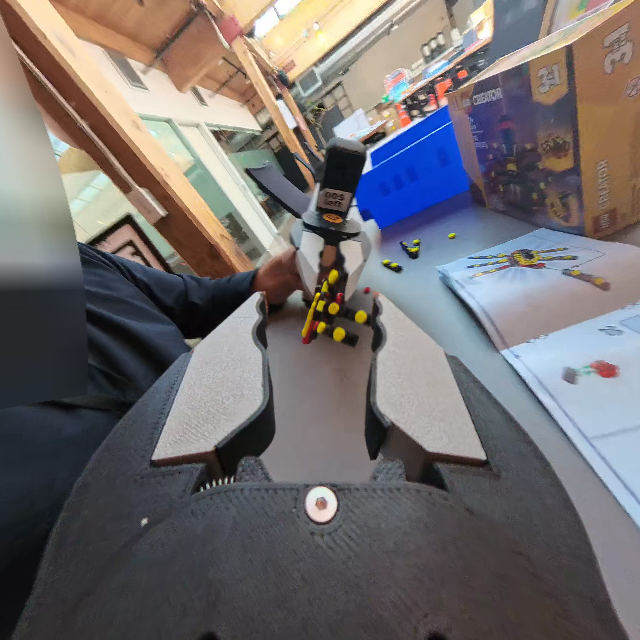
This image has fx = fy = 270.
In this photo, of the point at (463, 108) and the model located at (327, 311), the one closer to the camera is the model located at (327, 311).
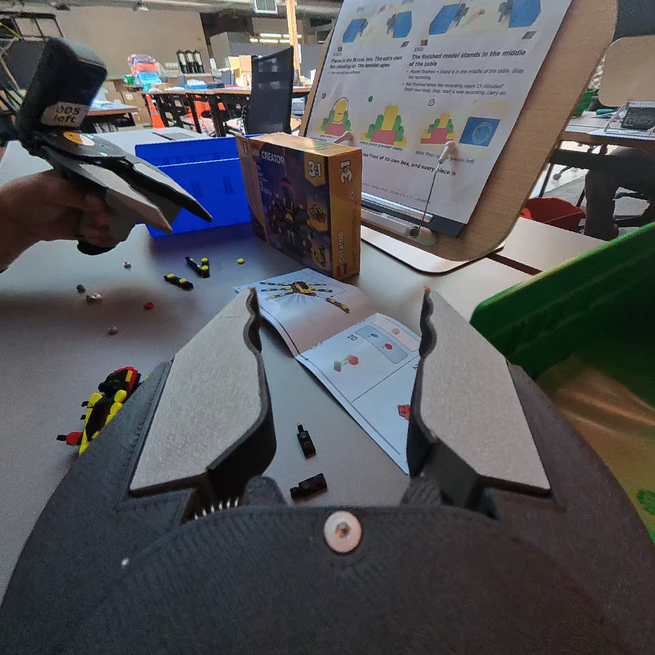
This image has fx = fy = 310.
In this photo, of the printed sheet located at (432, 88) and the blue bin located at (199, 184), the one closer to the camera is the printed sheet.
